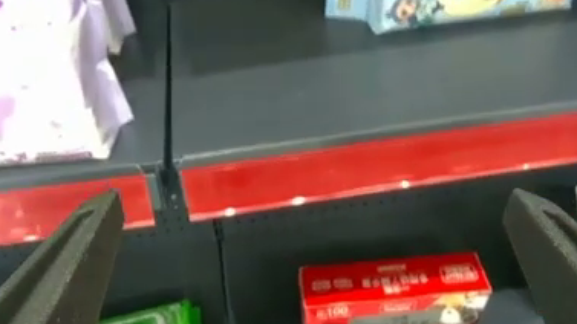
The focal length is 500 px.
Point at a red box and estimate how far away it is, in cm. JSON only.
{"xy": [397, 303], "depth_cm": 63.6}
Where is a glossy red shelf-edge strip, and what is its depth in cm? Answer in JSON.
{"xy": [404, 162], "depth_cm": 38.9}
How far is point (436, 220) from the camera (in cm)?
86.9
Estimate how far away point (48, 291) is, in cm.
9.7
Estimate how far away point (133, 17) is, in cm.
57.0
